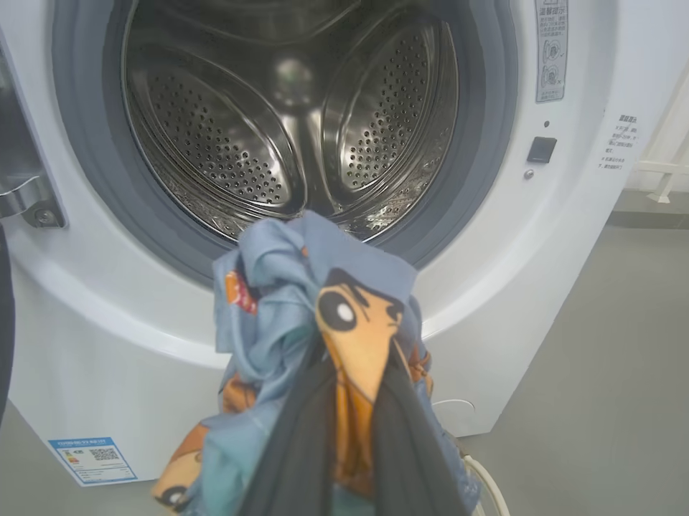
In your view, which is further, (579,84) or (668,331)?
(668,331)

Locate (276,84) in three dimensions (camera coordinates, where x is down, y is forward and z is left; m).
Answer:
(-0.245, 0.495, 0.095)

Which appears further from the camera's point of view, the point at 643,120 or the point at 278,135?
the point at 278,135

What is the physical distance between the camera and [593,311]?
800 mm

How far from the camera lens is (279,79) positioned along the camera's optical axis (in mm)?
492

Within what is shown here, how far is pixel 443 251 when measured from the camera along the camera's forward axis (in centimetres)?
33.9

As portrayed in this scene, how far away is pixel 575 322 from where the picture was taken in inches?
30.23

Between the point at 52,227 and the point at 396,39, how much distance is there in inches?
18.23

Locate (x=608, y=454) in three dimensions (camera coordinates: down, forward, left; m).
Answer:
(0.306, 0.520, -0.410)

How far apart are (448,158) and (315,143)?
0.956ft

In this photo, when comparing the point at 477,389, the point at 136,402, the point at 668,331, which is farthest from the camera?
the point at 668,331

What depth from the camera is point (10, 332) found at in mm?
224

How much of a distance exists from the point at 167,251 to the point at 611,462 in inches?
26.38

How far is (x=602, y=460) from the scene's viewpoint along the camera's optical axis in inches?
20.11

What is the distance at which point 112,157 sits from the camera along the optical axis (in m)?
0.234

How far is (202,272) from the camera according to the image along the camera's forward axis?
304 mm

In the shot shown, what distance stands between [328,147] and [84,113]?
1.252 feet

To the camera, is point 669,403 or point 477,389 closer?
point 477,389

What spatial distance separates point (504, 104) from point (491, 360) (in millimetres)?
302

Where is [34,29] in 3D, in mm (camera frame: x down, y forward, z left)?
(-125, 187, 170)

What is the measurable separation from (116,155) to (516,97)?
0.289m

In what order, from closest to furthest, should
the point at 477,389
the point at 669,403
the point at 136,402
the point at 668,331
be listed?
the point at 136,402 → the point at 477,389 → the point at 669,403 → the point at 668,331

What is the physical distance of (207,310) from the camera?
12.87 inches
